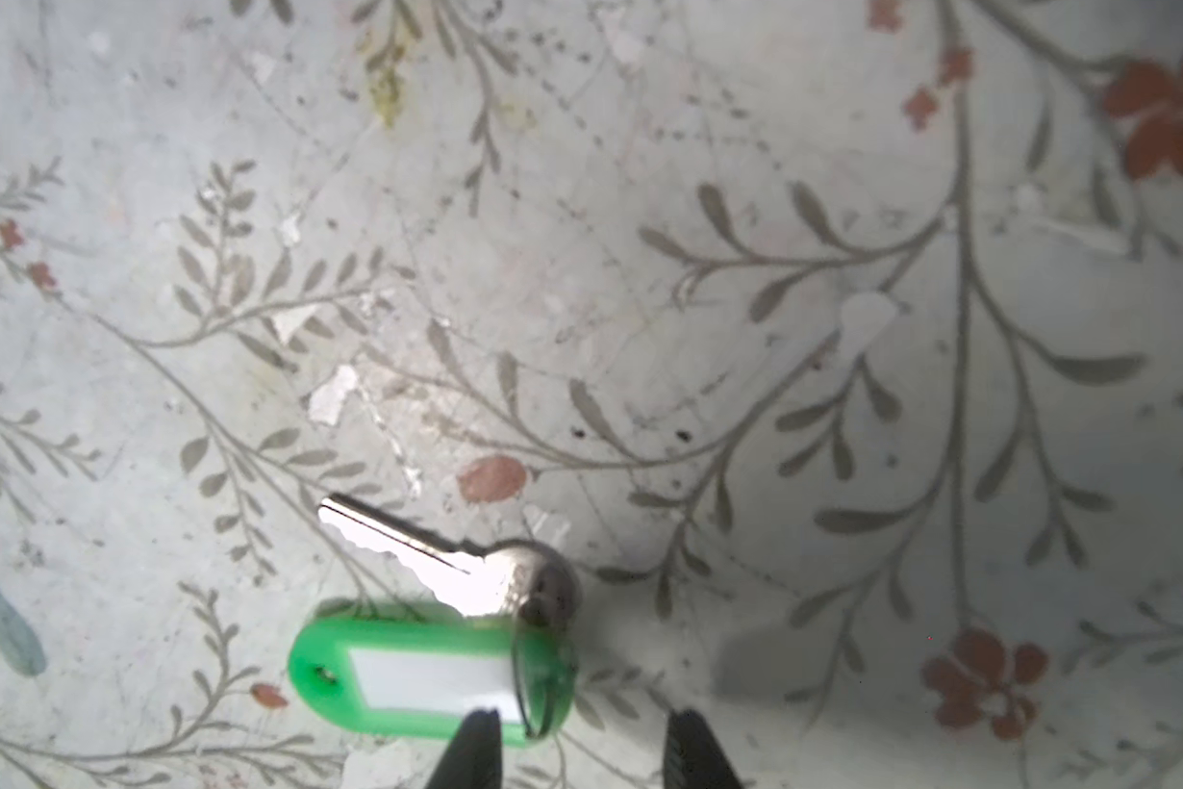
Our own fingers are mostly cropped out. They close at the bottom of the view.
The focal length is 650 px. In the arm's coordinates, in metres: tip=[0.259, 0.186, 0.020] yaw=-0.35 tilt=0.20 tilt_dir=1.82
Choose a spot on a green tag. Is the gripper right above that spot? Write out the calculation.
Green tag: at (428, 675)
Spot straight below the gripper: (584, 690)
Offset right in the image: about -0.024 m
Offset up in the image: about 0.003 m
Image right, in the arm's axes = (cos(yaw), sin(yaw)) = (cos(-0.35), sin(-0.35)) = (0.939, -0.343)
Image up, in the arm's axes = (-sin(yaw), cos(yaw)) = (0.343, 0.939)
Move = offset right * image right + offset up * image up = -0.024 * (0.939, -0.343) + 0.003 * (0.343, 0.939) = (-0.022, 0.011) m
Goal = tip + move = (0.259, 0.186) + (-0.022, 0.011) = (0.237, 0.197) m
Length of the move = sqrt((-0.022)^2 + 0.011^2) = 0.025 m
Lined up (within 0.02 m)? 0.025 >= 0.02, so no
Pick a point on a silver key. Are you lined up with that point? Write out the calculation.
Silver key: at (394, 541)
Spot straight below the gripper: (584, 690)
Offset right in the image: about -0.030 m
Offset up in the image: about 0.023 m
Image right, in the arm's axes = (cos(yaw), sin(yaw)) = (cos(-0.35), sin(-0.35)) = (0.939, -0.343)
Image up, in the arm's axes = (-sin(yaw), cos(yaw)) = (0.343, 0.939)
Move = offset right * image right + offset up * image up = -0.030 * (0.939, -0.343) + 0.023 * (0.343, 0.939) = (-0.020, 0.032) m
Goal = tip + move = (0.259, 0.186) + (-0.020, 0.032) = (0.239, 0.218) m
Length of the move = sqrt((-0.020)^2 + 0.032^2) = 0.038 m
Lined up (within 0.02 m)? 0.038 >= 0.02, so no
